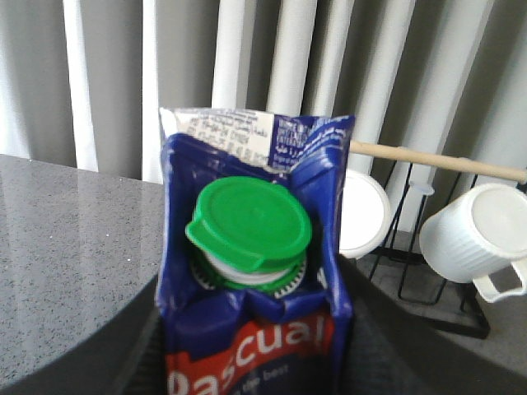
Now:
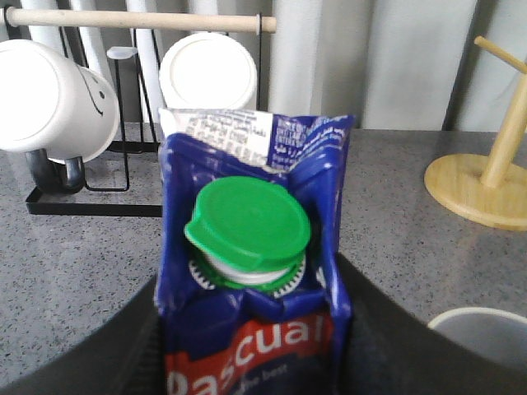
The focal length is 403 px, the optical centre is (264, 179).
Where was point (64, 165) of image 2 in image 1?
hidden
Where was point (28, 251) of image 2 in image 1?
hidden
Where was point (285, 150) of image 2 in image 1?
moved
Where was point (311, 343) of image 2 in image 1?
moved
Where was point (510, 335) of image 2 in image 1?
out of view
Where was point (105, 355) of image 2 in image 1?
on the gripper
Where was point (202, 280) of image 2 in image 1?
moved
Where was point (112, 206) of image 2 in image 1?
hidden
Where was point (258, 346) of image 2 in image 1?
moved
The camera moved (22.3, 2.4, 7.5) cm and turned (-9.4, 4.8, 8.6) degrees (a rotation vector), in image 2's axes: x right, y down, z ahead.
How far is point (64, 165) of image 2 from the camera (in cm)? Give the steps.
Match in image 1: hidden, so can't triangulate
Estimated depth ≈ 33.4 cm
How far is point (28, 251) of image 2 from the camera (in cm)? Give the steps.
Match in image 1: hidden, so can't triangulate
Estimated depth ≈ 35.3 cm
